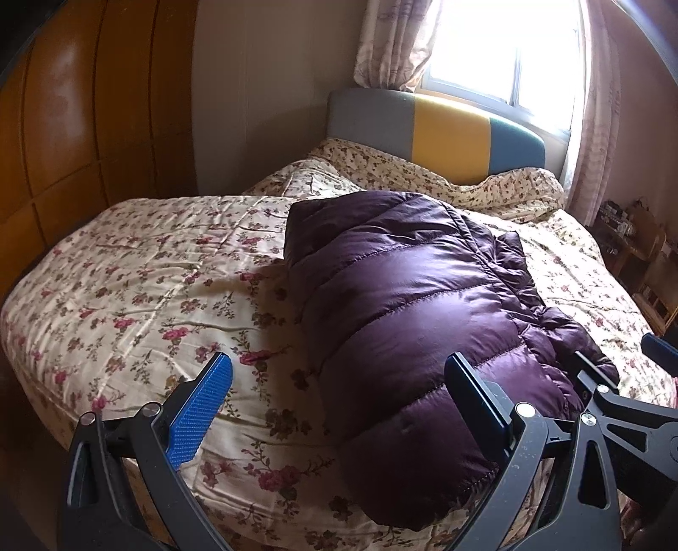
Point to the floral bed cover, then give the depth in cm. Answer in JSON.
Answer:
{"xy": [148, 288], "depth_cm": 31.0}

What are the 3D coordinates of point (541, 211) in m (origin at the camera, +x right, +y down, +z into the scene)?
(0.973, -0.342, 0.934)

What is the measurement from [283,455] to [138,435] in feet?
0.494

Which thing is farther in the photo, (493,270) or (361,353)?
(493,270)

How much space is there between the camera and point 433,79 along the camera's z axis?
109.4 cm

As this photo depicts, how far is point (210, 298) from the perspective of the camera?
0.301m

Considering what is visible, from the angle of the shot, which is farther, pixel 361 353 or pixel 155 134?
pixel 155 134

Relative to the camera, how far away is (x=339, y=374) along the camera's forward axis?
16.3 cm

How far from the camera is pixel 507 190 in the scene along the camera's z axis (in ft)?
3.273

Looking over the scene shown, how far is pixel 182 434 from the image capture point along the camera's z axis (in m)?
0.061

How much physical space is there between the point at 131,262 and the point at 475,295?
1.697 feet

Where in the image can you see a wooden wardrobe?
(76, 126)

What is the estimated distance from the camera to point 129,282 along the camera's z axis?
31.9 cm

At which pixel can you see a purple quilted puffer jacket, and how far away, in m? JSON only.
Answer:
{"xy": [406, 305], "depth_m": 0.170}

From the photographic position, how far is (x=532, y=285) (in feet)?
0.680

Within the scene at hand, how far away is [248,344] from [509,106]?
1.777 meters

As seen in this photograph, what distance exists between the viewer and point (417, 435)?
0.109 metres

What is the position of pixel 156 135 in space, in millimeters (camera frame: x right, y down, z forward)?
(-1113, -903, 1116)

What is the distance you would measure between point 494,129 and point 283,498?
1428mm

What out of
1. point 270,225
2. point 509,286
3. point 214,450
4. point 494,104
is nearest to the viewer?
point 214,450
